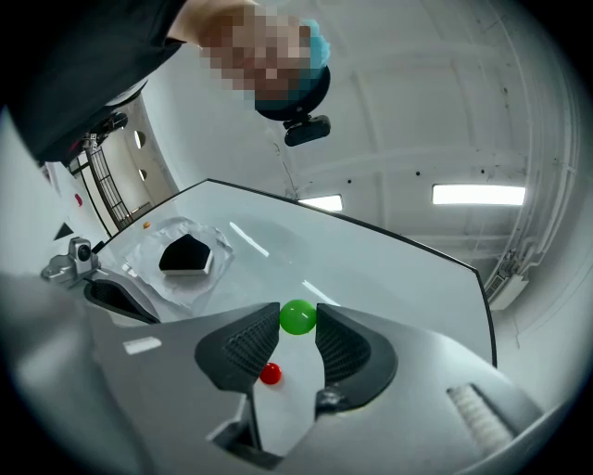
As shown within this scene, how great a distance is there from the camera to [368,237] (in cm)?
34.8

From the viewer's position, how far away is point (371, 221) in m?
2.390

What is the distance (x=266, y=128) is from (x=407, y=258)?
2.112m

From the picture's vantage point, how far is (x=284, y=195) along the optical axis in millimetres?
2225

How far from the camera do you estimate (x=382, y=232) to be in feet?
1.207

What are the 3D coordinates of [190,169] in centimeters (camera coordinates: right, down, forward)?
(-202.1, -124.4, 210.7)

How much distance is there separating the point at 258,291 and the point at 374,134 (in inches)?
93.12

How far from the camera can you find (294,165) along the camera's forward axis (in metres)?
2.444

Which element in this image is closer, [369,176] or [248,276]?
[248,276]

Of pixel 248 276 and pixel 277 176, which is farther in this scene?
pixel 277 176

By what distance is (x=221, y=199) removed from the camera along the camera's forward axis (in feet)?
1.539

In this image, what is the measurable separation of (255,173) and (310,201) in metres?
1.092

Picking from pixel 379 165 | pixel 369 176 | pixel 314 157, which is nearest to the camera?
pixel 379 165

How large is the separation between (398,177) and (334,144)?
112.5 cm

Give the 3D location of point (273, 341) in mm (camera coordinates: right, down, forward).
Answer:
(-18, 82, 92)

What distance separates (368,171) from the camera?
6.373ft

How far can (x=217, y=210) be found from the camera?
0.418 meters

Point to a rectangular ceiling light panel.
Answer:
(478, 193)
